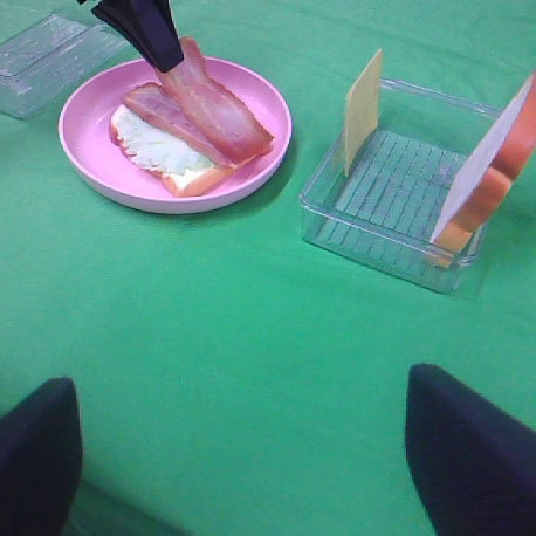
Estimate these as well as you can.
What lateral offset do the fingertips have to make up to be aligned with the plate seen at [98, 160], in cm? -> Best guess: 11.2 cm left.
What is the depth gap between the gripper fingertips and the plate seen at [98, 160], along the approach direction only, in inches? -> 16.3 in in the pointing direction.
